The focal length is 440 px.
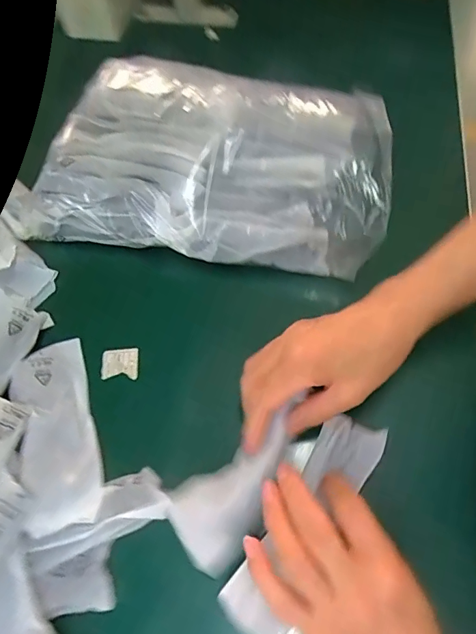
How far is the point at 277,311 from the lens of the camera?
0.579 m

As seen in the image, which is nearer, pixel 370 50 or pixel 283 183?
pixel 283 183

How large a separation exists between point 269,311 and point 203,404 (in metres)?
0.162

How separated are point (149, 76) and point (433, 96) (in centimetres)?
48.0

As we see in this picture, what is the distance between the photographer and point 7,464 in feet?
1.028

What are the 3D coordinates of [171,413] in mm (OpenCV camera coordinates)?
(-91, 133, 621)

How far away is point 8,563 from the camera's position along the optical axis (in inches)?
11.46

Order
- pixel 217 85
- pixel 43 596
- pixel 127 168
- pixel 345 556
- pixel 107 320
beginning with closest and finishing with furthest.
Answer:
1. pixel 345 556
2. pixel 43 596
3. pixel 127 168
4. pixel 217 85
5. pixel 107 320

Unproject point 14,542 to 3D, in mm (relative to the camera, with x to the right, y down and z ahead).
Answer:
(-144, 144, 297)

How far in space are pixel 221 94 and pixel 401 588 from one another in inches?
15.91

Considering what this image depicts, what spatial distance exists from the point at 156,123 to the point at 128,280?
242 mm

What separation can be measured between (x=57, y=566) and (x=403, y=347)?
0.270 meters

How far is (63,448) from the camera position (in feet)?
1.070

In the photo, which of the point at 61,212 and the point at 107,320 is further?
the point at 107,320

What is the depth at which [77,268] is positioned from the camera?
57.1cm

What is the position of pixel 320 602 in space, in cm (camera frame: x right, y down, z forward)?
(4.6, 15.9, 25.4)

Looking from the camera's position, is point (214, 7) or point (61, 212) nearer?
point (61, 212)

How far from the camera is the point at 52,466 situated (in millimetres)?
320

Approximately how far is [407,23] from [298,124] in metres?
0.336

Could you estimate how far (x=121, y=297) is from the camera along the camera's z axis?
23.28 inches

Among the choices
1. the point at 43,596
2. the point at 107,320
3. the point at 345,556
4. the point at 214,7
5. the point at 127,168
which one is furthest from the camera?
the point at 107,320

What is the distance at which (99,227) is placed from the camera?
1.257 ft

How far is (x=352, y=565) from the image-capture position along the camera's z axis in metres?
0.259
